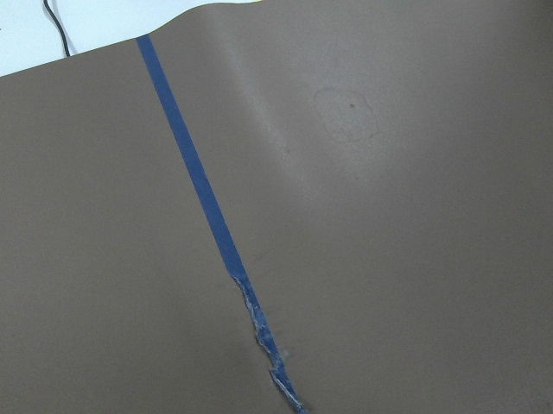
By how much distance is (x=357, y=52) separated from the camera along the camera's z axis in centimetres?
31.3

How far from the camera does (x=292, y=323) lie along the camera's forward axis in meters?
0.238

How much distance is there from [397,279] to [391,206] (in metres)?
0.049

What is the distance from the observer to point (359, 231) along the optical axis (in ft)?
0.851

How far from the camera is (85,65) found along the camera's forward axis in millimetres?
296

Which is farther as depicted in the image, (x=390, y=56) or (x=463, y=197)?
(x=390, y=56)

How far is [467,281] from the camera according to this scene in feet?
0.822

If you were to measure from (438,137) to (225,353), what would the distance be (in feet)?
0.675

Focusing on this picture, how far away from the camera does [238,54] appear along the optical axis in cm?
30.6

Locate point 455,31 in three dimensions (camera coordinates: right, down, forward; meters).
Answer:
(0.145, -0.144, 0.325)

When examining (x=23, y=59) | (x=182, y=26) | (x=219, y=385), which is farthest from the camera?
(x=23, y=59)

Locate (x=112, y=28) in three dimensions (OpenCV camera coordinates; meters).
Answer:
(-0.180, -0.199, 0.440)

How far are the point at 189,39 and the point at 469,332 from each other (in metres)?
0.282

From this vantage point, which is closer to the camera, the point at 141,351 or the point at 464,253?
the point at 141,351

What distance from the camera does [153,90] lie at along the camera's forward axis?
29.2 cm

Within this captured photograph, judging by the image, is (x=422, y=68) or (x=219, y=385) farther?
(x=422, y=68)

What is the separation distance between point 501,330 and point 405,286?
0.201 feet

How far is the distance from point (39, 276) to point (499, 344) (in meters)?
0.279

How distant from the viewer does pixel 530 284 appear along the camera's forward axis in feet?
0.824

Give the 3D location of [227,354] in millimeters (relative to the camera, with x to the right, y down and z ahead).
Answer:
(-28, 83, 230)

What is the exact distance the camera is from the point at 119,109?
0.285 metres

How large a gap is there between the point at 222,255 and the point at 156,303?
4.8 cm

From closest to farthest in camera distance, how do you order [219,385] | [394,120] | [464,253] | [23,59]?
[219,385], [464,253], [394,120], [23,59]
